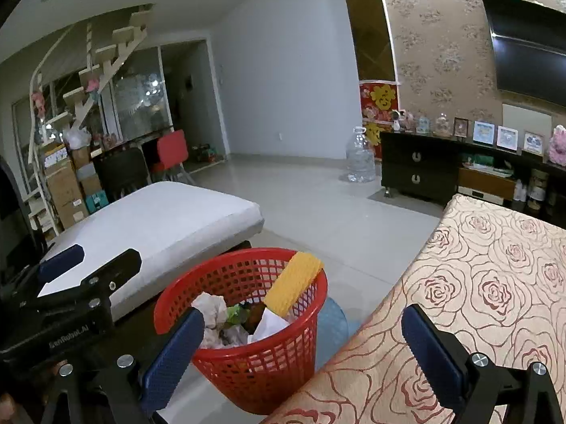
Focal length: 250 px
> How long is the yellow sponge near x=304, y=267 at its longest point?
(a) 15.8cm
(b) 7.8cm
b
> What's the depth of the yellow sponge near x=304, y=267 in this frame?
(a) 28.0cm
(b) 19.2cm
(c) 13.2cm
a
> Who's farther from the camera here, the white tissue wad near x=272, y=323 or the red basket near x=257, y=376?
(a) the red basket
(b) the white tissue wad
b
